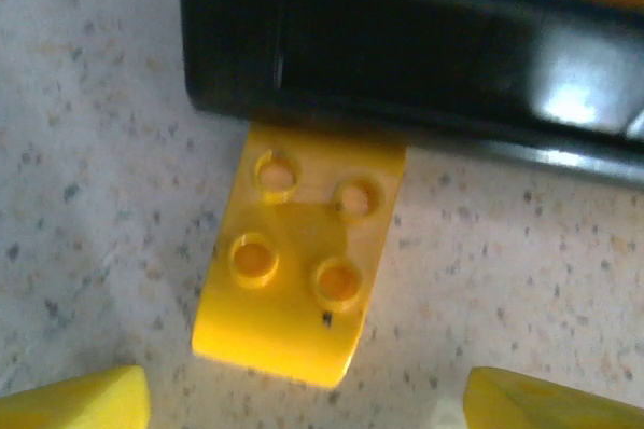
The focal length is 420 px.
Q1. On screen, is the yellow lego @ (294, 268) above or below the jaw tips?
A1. Above

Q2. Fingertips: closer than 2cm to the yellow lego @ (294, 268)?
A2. No

